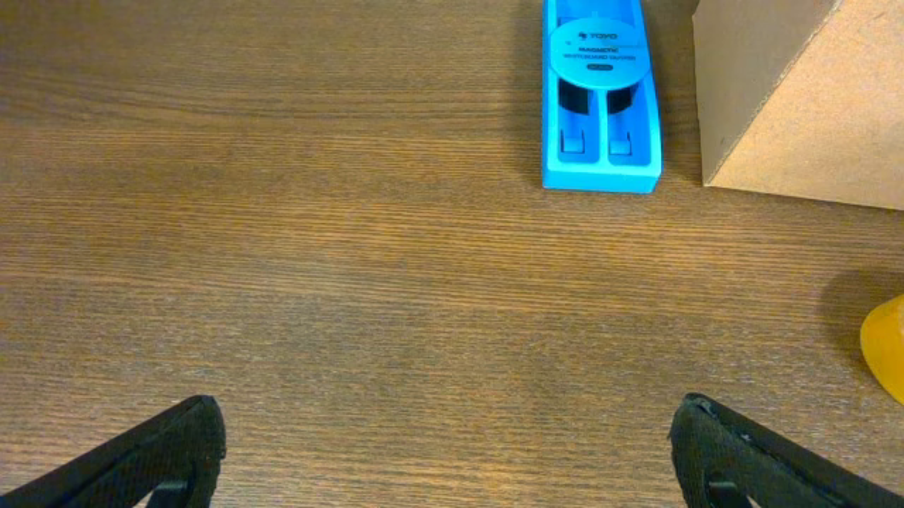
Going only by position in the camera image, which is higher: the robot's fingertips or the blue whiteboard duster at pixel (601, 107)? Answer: the blue whiteboard duster at pixel (601, 107)
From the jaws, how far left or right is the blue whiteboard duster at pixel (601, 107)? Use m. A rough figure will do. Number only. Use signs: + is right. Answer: 0.07
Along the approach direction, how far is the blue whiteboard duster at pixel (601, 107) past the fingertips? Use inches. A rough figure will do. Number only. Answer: 6
